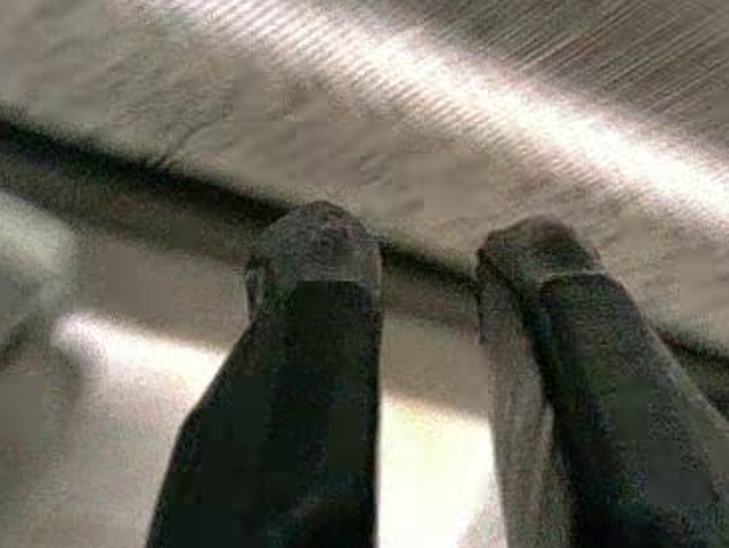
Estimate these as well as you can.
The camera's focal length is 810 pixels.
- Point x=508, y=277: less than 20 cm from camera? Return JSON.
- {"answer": true}
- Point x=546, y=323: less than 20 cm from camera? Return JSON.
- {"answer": true}
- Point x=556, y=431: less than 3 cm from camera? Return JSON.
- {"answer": false}
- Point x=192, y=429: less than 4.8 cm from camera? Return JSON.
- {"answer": false}
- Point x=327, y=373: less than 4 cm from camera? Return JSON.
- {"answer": false}
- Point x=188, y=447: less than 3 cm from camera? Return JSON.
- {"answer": false}
